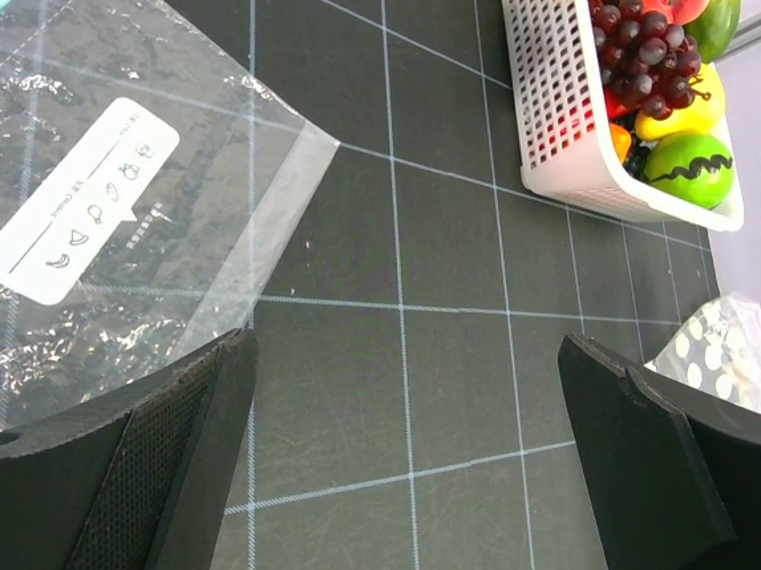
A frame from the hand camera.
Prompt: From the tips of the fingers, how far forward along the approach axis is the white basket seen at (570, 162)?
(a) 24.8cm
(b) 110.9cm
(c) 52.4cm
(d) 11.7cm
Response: (a)

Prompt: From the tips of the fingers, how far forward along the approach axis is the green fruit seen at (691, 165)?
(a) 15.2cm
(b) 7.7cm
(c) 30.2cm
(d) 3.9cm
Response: (c)

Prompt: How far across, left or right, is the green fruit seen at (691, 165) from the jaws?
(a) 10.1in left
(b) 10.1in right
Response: (b)

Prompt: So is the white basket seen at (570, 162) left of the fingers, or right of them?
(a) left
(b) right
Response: (b)

